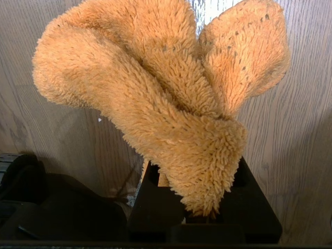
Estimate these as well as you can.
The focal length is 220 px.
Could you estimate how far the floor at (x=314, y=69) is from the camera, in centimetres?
40.2 centimetres
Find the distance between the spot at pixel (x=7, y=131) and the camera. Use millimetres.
498 millimetres
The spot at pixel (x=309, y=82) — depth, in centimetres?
41.4 centimetres
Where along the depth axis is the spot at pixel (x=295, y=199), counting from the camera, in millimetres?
540 millimetres
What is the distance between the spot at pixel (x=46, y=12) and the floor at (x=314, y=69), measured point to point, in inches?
19.3 inches
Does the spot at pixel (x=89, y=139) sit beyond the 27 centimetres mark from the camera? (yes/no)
yes
